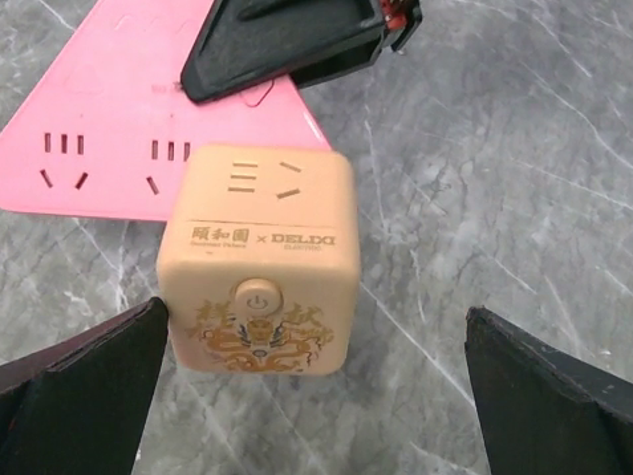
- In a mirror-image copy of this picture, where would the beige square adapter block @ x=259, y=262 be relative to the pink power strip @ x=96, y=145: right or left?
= left
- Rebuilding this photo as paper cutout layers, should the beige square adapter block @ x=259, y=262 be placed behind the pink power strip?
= no
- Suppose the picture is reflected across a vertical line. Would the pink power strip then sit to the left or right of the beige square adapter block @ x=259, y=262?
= right
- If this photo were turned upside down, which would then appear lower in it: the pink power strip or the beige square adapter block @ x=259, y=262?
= the pink power strip
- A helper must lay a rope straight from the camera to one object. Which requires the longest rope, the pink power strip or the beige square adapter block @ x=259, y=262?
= the pink power strip
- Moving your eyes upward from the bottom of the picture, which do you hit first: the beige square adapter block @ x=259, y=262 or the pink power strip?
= the beige square adapter block
